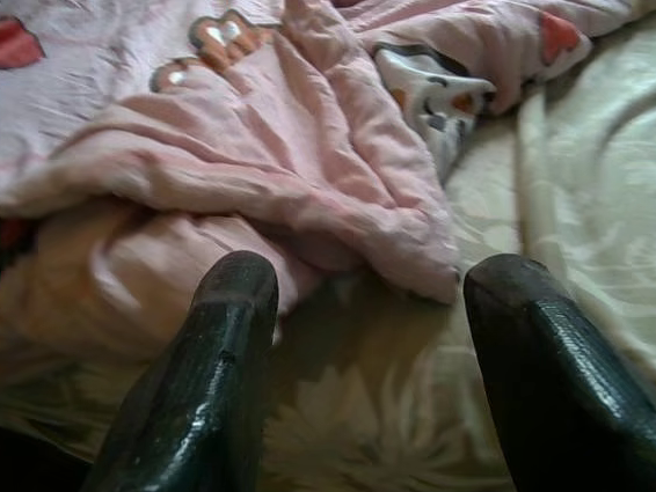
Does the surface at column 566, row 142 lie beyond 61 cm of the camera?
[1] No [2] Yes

[1] No

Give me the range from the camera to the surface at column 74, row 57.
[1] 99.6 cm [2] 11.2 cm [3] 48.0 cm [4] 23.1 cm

[3] 48.0 cm

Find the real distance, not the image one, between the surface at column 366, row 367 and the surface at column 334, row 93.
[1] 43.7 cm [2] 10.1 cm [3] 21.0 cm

[3] 21.0 cm

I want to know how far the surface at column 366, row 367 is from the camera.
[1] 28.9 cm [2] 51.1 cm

[1] 28.9 cm

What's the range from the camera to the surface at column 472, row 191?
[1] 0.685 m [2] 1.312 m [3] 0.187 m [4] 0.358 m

[4] 0.358 m

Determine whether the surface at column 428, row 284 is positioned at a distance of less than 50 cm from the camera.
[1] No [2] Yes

[2] Yes

